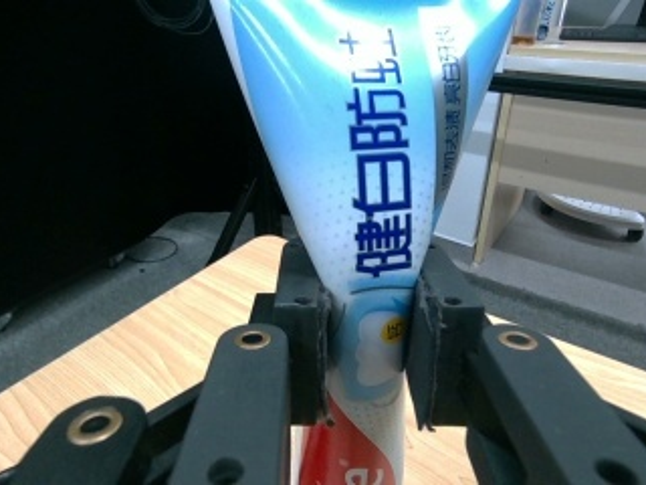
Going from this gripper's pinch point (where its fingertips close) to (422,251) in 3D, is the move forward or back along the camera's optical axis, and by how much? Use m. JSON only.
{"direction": "back", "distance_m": 0.030}

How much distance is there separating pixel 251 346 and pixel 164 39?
159.6cm

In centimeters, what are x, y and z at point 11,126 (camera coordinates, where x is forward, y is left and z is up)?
(114.3, 82.3, 30.7)

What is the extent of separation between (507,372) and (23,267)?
1562 millimetres

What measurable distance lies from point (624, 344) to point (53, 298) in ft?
5.922

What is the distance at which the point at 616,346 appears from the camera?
1.245 m

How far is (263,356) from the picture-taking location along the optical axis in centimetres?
6.6

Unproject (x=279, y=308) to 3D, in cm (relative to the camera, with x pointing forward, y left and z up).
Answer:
(7.6, 0.7, -1.1)

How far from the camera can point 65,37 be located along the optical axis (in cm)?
117.0

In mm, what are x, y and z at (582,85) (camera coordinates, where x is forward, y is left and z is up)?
(958, -568, 343)

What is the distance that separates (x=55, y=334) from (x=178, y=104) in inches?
34.06

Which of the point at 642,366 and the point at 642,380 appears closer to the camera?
the point at 642,380

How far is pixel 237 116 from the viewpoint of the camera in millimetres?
1804

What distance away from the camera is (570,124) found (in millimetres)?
1271

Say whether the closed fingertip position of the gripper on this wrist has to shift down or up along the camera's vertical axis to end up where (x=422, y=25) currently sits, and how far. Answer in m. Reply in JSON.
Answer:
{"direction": "up", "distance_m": 0.042}

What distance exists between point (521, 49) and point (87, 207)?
1428 millimetres

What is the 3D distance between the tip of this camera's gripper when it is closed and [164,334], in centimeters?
38.3

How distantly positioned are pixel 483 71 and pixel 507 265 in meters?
1.658

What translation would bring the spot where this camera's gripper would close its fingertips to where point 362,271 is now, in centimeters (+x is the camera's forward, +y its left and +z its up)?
(-3.1, 0.1, 0.1)

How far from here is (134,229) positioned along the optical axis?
160.6 cm

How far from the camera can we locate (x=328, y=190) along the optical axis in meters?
0.076

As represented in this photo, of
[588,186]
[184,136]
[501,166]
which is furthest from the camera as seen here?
[184,136]

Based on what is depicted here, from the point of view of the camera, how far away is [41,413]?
0.363 meters

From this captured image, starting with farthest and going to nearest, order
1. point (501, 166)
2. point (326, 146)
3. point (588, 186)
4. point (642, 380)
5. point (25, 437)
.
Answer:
1. point (501, 166)
2. point (588, 186)
3. point (642, 380)
4. point (25, 437)
5. point (326, 146)

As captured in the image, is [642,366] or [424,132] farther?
[642,366]

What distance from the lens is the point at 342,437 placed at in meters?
0.093

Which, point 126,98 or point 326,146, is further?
point 126,98
